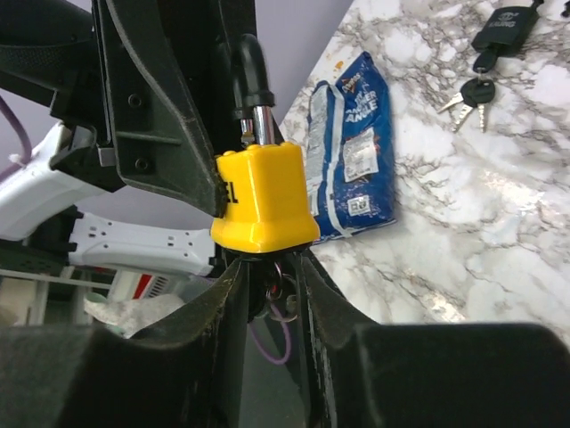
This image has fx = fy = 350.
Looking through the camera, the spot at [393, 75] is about five hundred fifty-seven millimetres away.
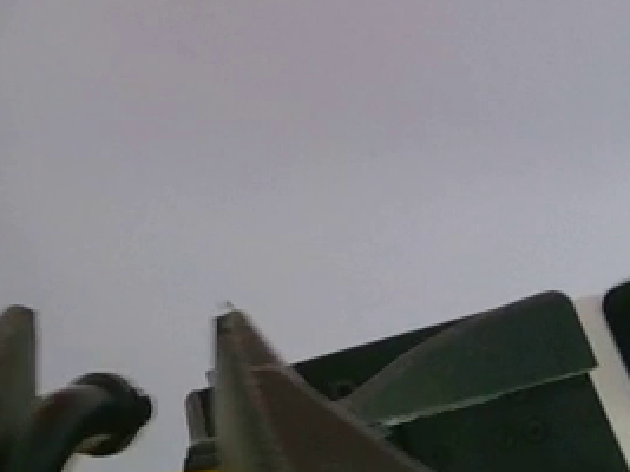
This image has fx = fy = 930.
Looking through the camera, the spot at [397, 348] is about two hundred thirty-eight millimetres away.
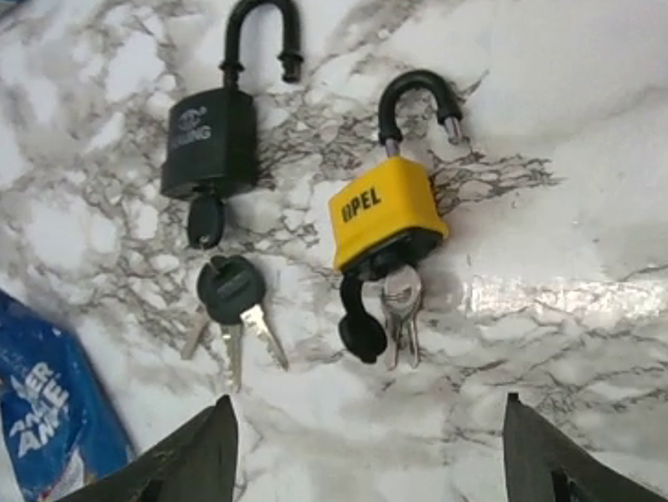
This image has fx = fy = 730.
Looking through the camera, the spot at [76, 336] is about four hundred seventy-nine millimetres away.
